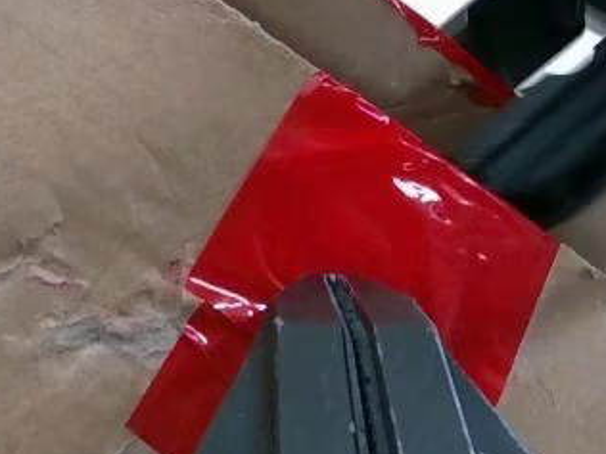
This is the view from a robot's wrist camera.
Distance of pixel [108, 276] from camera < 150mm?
yes

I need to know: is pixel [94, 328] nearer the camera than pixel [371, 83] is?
yes

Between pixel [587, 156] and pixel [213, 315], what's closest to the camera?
pixel [213, 315]

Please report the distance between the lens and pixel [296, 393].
about 68mm

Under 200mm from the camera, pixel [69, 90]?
yes

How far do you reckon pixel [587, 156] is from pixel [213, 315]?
about 70mm

